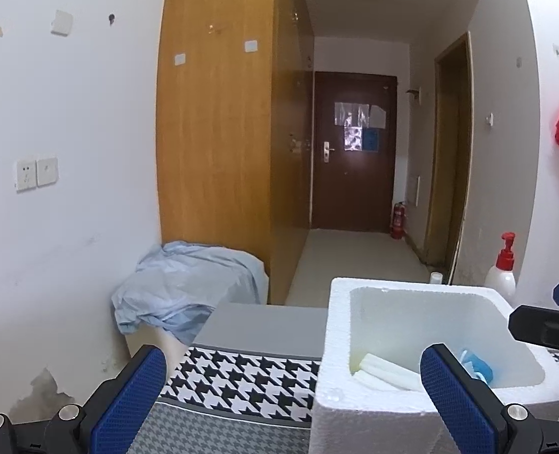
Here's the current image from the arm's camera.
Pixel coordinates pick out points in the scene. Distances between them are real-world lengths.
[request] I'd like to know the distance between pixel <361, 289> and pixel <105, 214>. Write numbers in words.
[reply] four feet
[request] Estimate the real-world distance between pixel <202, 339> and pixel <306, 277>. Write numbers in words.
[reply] seven feet
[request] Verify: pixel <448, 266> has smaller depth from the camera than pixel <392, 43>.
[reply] yes
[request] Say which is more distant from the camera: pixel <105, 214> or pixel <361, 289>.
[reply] pixel <105, 214>
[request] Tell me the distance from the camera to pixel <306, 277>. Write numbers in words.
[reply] eight feet
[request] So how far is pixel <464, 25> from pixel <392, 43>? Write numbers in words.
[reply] six feet
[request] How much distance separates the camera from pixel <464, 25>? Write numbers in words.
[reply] five feet
